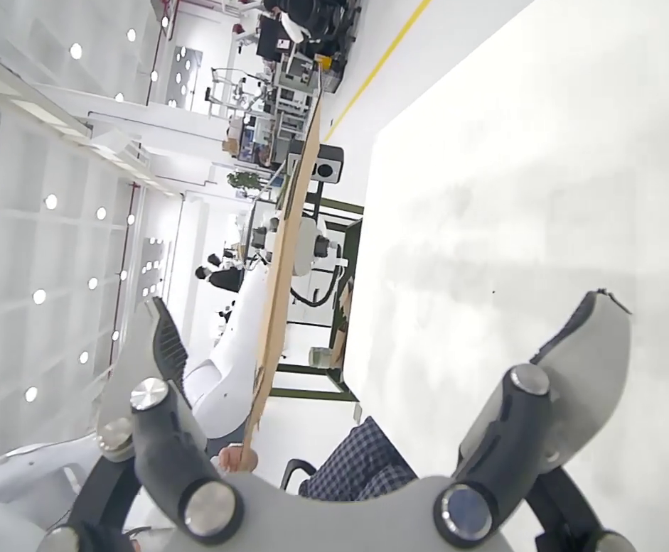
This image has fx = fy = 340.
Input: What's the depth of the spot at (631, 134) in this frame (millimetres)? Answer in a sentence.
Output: Relative to the camera, the spot at (631, 134) sits at a depth of 223 mm.
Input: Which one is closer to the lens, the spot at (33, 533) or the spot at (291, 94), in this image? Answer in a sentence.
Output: Comparing how far the spot at (33, 533) and the spot at (291, 94) are from the camera, the nearer is the spot at (33, 533).
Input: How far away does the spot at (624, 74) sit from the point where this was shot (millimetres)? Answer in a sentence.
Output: The spot at (624, 74) has a depth from the camera of 230 mm.
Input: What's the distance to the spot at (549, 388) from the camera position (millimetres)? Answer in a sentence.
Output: The depth of the spot at (549, 388) is 70 mm.
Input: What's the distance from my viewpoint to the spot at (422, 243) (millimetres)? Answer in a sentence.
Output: The spot at (422, 243) appears at a camera distance of 519 mm.
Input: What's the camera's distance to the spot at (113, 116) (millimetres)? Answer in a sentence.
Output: The spot at (113, 116) has a depth from the camera of 4206 mm.
